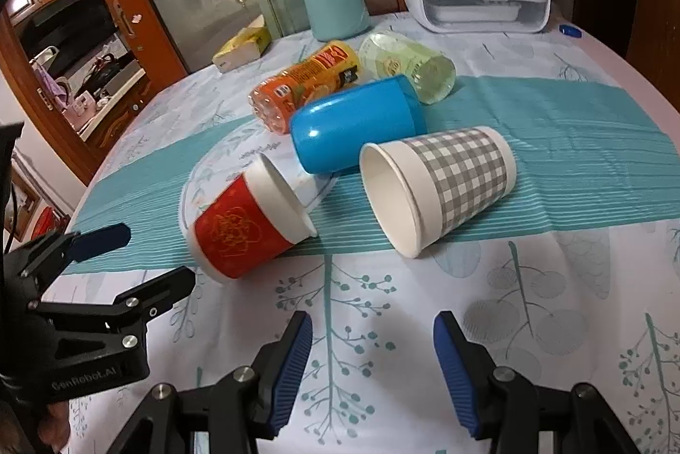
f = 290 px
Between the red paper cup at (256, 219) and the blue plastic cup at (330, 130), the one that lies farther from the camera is the blue plastic cup.
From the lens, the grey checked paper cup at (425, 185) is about 14.4 centimeters away.
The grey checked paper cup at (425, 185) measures 5.8 centimeters across.
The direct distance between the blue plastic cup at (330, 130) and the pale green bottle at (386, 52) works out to 13.2 centimeters.
